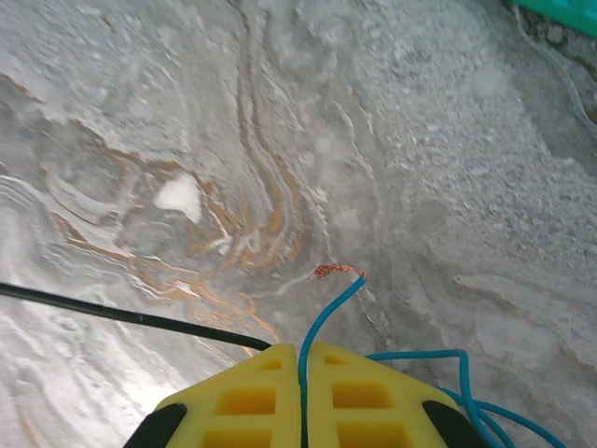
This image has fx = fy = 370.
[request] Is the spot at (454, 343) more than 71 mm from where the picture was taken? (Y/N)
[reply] Y.
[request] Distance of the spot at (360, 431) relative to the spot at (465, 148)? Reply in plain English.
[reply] Straight line: 108 mm.
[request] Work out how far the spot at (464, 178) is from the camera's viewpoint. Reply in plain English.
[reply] The depth is 131 mm.
